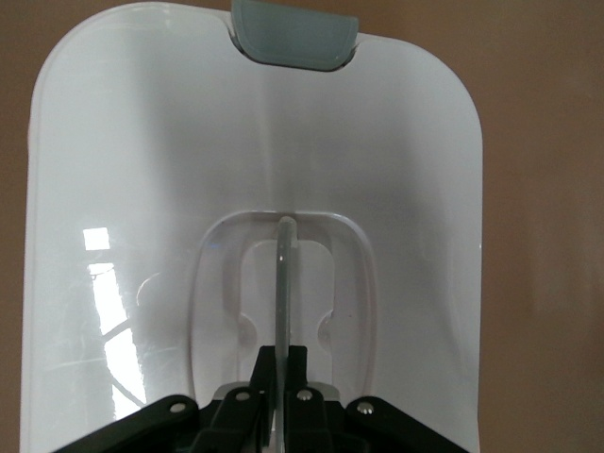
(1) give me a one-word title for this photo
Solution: lid
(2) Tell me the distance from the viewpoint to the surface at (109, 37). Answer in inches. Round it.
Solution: 7
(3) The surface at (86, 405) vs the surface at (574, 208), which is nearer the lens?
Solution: surface at (86, 405)
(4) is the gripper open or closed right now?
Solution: closed or nearly closed
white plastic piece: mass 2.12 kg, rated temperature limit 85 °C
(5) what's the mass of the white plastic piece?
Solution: 2.12 kg
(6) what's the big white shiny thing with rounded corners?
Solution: it looks like a plastic lid, probably for a storage box.
